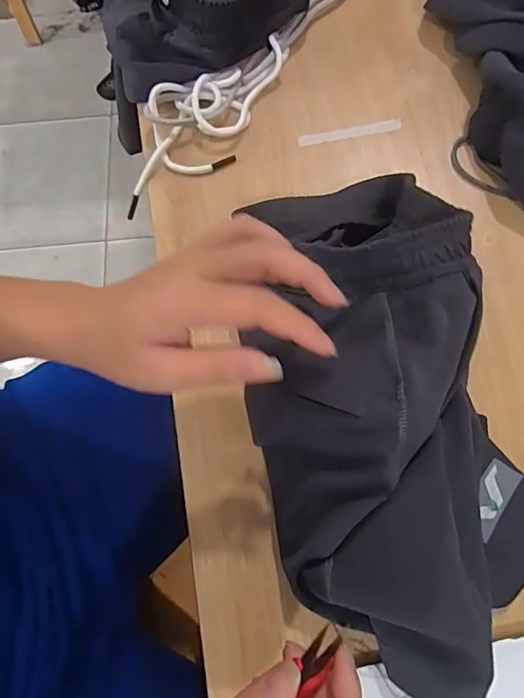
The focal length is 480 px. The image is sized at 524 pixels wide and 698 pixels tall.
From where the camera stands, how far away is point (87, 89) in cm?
149.5

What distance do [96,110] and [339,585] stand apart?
1.519m

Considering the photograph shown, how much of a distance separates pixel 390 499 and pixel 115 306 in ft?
0.649

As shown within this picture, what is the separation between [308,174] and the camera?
441 millimetres

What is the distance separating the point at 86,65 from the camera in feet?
4.998

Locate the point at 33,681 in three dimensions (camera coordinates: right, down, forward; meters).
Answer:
(-0.144, 0.214, 0.339)

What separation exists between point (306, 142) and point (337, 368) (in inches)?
10.11

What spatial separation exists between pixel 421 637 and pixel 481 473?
0.112m

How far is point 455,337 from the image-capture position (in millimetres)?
294

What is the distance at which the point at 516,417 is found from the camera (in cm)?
34.4

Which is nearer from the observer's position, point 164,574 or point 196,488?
point 196,488

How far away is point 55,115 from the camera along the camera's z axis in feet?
4.888

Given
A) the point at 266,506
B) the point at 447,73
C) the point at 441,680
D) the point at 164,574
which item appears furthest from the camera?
the point at 164,574

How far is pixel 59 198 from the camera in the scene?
4.743 ft

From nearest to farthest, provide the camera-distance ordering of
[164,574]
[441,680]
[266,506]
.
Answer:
[441,680] < [266,506] < [164,574]

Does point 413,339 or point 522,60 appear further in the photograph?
point 522,60

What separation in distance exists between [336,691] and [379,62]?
0.507 metres

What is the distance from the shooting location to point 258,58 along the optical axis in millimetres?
466

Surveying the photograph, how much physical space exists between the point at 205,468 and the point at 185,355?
0.154m

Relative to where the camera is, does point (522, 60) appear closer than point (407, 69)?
Yes

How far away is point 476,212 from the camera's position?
409 millimetres

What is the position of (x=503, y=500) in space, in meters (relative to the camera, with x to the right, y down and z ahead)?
(0.169, 0.106, 0.320)

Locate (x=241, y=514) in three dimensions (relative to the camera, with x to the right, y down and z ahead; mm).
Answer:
(-13, 121, 363)
